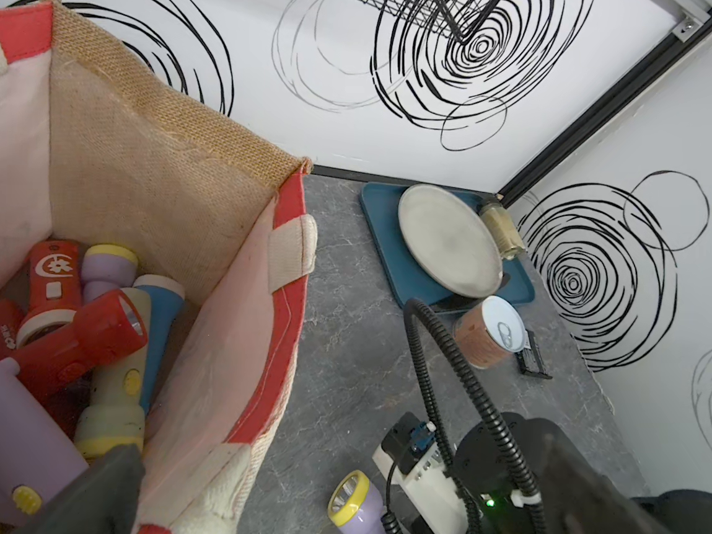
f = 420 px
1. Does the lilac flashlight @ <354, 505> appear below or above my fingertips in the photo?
below
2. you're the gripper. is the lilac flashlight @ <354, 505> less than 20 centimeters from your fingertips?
no
